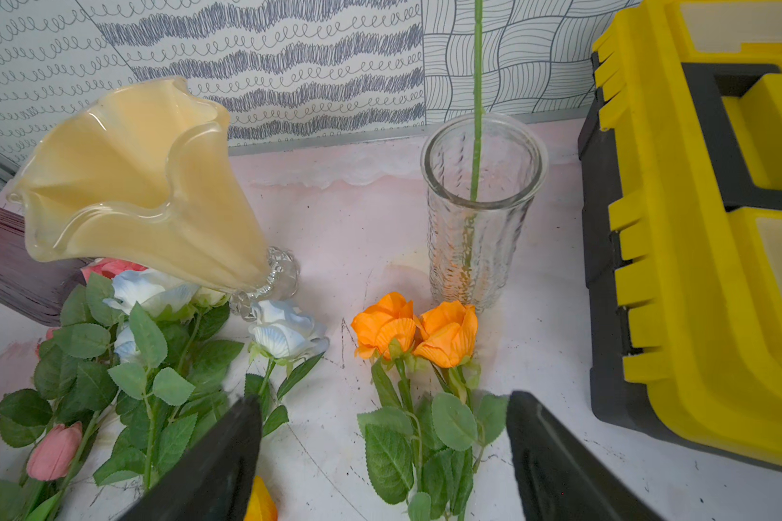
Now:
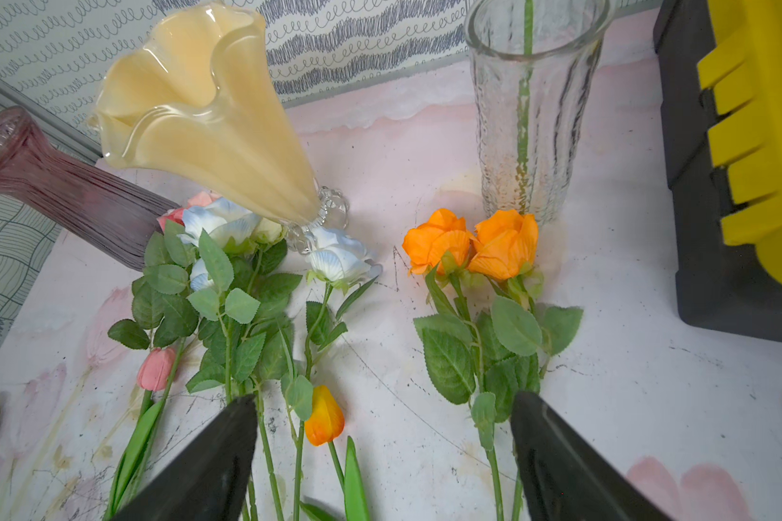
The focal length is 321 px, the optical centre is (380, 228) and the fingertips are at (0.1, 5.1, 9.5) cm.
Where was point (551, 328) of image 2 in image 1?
[485, 417]
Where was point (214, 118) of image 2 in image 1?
[164, 217]
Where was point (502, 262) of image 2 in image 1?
[444, 352]
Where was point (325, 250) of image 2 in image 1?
[271, 327]
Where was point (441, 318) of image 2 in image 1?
[385, 412]
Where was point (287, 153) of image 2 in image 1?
[240, 230]
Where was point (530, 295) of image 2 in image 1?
[468, 387]
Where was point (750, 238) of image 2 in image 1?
[643, 380]
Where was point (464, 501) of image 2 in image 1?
out of view
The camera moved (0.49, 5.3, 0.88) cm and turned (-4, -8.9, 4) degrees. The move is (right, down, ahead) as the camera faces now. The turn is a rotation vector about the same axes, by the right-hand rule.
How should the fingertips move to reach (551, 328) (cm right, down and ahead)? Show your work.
Same point in image 1: (485, 417)
Lens distortion: small, but non-square pixels can throw off triangulation
Depth by eye ≈ 28.0 cm
Right of the camera ≈ 15.0 cm
Down from the camera ≈ 8.2 cm
From the fingertips = (right, down, depth) - fingertips = (15.0, 8.2, 28.0) - (0.1, 5.1, 9.5) = (14.9, 3.1, 18.5) cm
Between the fingers? no
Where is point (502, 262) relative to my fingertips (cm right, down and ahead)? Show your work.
Same point in image 1: (444, 352)
Lens distortion: small, but non-square pixels can throw off triangulation
Depth by eye ≈ 28.2 cm
Right of the camera ≈ 10.7 cm
Down from the camera ≈ 2.8 cm
From the fingertips = (right, down, depth) - fingertips = (10.7, 2.8, 28.2) - (0.1, 5.1, 9.5) = (10.6, -2.3, 18.7) cm
Between the fingers? no
